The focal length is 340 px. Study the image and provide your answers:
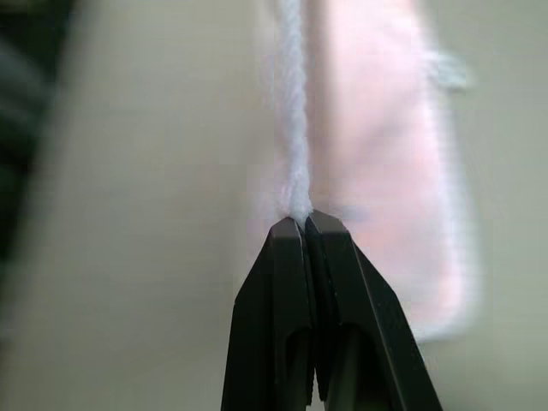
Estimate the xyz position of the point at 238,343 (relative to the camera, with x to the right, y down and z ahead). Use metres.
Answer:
(-0.006, 0.024, 0.058)

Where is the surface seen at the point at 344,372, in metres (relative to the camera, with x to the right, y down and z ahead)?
(0.013, 0.030, 0.061)

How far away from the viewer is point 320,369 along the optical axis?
0.066m

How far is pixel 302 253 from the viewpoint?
0.072 m

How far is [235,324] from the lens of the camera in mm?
60

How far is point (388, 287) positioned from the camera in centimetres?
6.6

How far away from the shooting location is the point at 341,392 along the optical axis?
0.063m

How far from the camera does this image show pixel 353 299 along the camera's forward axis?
6.1cm

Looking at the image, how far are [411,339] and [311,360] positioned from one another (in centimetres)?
1.8

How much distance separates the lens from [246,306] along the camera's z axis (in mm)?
63

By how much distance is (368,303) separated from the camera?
6.1cm

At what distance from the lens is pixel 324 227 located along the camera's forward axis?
7.8 cm

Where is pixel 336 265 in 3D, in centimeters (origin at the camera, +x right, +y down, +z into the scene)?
(1.3, 1.2, 6.6)
